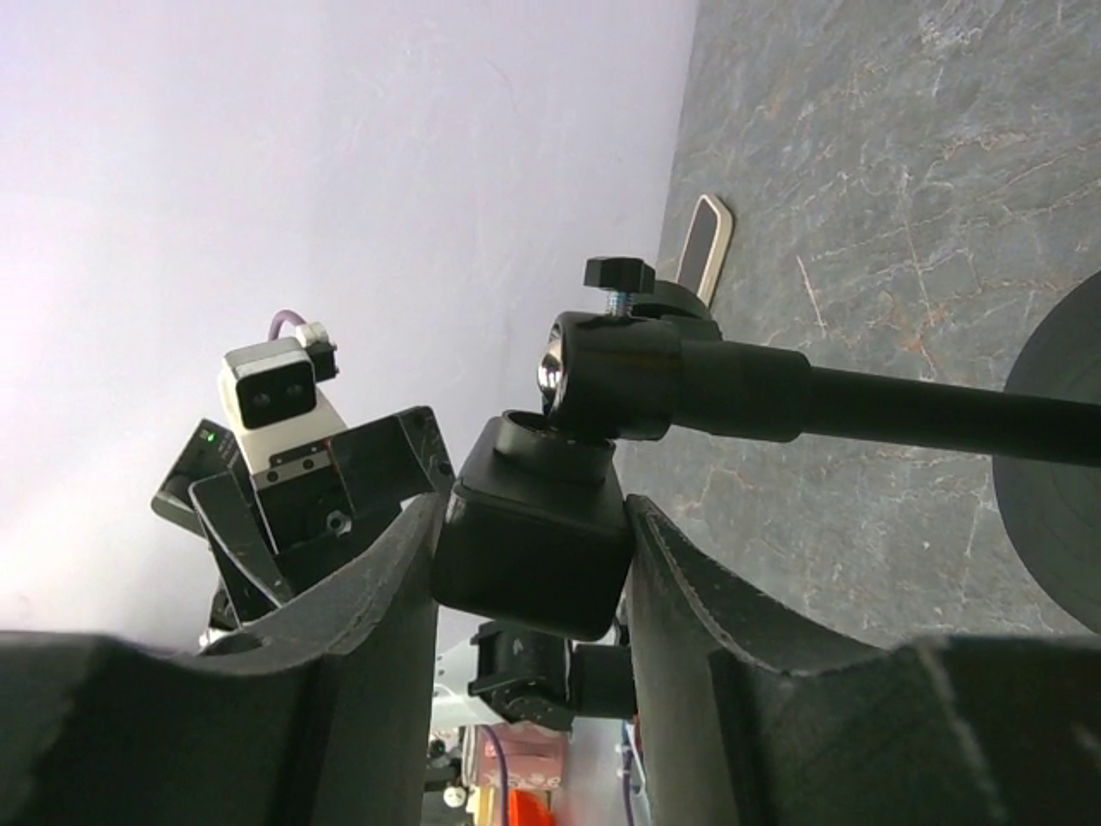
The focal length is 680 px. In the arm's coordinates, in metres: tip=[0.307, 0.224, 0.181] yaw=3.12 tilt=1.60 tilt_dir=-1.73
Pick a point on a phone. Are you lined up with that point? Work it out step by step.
Phone: at (713, 222)
Going straight down, the gripper lands: right of the image
Error right in the image ~ -0.099 m
Error up in the image ~ 0.406 m
Image right, in the arm's axes = (cos(yaw), sin(yaw)) = (cos(3.12), sin(3.12)) = (-1.000, 0.022)
Image up, in the arm's axes = (-sin(yaw), cos(yaw)) = (-0.022, -1.000)
Move = error right * image right + error up * image up = -0.099 * (-1.000, 0.022) + 0.406 * (-0.022, -1.000) = (0.090, -0.408) m
New position = tip + move = (0.307, 0.224) + (0.090, -0.408) = (0.397, -0.184) m
Length of the move = sqrt(0.090**2 + (-0.408)**2) = 0.418 m
Lined up (within 0.02 m)? 0.418 >= 0.02, so no
